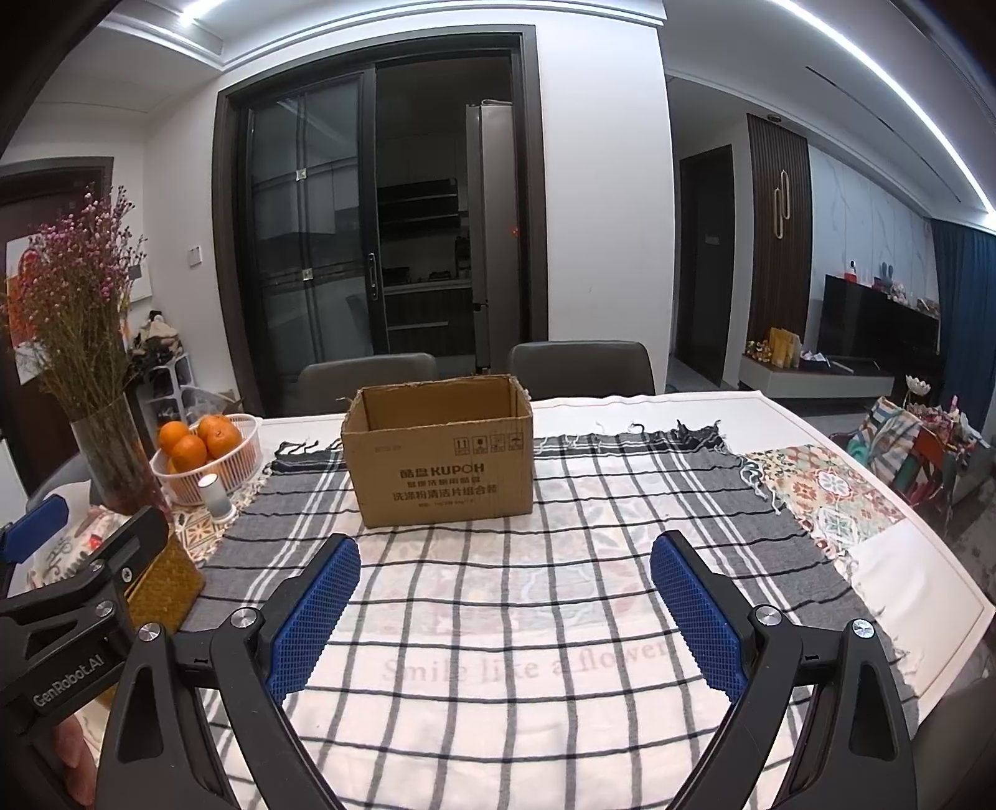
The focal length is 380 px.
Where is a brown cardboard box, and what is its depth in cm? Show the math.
Pixel: (441, 451)
Edge pixels: (345, 460), (532, 442)
Size in pixels = √((532 − 345)² + (460 − 442)²) = 188 px
Real size ≈ 22.8 cm
Distance from the camera = focal length × real size ÷ size in pixels = 380 × 22.8 ÷ 188 = 46.1 cm
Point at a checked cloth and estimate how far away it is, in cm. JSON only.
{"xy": [506, 662], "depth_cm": 31.5}
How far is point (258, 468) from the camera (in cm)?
63.4
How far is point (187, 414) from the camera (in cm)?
146.6
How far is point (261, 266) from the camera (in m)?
1.487
